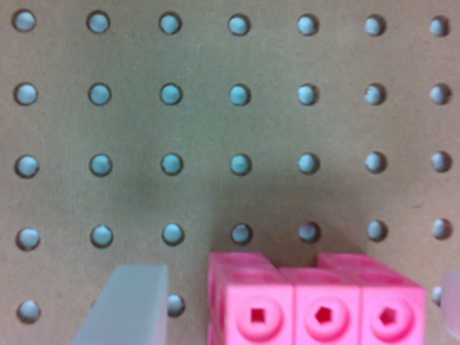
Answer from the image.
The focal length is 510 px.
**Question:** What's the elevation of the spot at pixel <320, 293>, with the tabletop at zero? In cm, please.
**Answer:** around 4.0 cm

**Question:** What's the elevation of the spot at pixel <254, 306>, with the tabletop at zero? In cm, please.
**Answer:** around 3.8 cm

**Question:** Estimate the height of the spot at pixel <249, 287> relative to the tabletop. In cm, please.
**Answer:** around 4.0 cm

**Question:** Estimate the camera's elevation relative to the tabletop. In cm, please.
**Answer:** around 18.5 cm

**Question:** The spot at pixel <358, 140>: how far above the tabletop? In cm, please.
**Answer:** around 0.0 cm

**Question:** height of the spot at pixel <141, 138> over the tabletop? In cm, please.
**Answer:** around 0.0 cm

